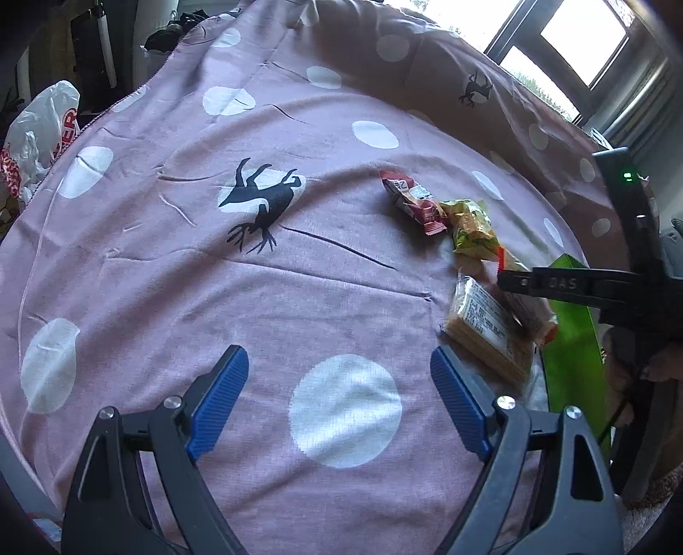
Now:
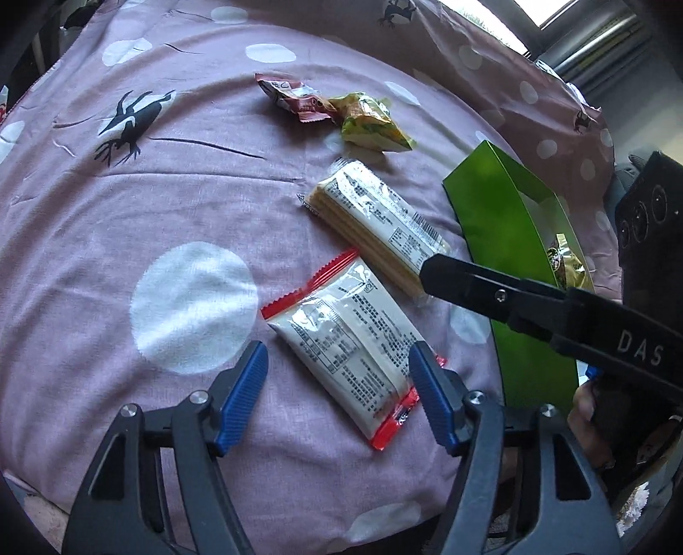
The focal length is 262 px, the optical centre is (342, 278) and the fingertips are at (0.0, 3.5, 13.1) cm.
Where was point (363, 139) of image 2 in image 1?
[471, 251]
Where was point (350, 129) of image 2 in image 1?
[463, 243]
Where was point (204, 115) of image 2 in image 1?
[333, 208]
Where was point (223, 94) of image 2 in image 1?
[345, 185]
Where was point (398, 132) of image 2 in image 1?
[498, 245]
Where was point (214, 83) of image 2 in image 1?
[338, 172]
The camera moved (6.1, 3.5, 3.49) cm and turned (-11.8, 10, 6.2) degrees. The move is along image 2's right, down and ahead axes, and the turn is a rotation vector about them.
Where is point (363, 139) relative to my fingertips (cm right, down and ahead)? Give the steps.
In image 1: (471, 251)
Lens distortion: too large to triangulate
Depth by eye: about 21.0 cm
Right of the camera: about 1.9 cm
Down from the camera: about -12.5 cm
Offset = (right, down, depth) - fingertips = (1.9, -12.5, 21.0) - (0.0, 3.5, 13.1) = (1.9, -16.0, 7.9) cm
If I closed now, would that point be between the fingertips? no
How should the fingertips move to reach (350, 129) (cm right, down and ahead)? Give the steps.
In image 1: (463, 243)
Lens distortion: too large to triangulate
Depth by eye: about 19.6 cm
Right of the camera: about 0.7 cm
Down from the camera: about -12.6 cm
Offset = (right, down, depth) - fingertips = (0.7, -12.6, 19.6) - (0.0, 3.5, 13.1) = (0.7, -16.1, 6.5) cm
If I closed now, would that point be between the fingertips? no
